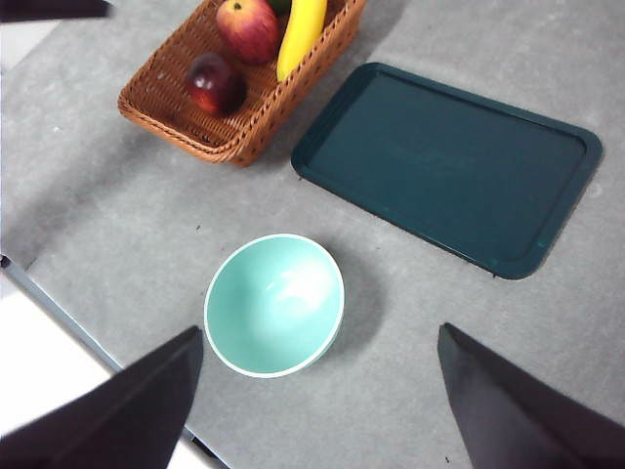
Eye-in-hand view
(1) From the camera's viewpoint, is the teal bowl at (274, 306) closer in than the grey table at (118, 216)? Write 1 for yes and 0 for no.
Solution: 1
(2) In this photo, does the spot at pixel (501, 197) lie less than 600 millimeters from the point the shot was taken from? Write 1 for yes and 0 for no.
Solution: 1
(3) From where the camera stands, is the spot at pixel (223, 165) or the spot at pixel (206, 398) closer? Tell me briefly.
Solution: The spot at pixel (206, 398), by the look of it.
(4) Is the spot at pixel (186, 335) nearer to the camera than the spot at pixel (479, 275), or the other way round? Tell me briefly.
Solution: Should be the spot at pixel (186, 335).
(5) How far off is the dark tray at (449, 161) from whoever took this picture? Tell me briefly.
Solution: The camera is 431 millimeters from the dark tray at (449, 161).
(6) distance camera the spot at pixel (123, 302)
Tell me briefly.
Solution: Depth: 459 millimeters.
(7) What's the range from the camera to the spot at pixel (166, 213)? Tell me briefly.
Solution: 496 millimeters.
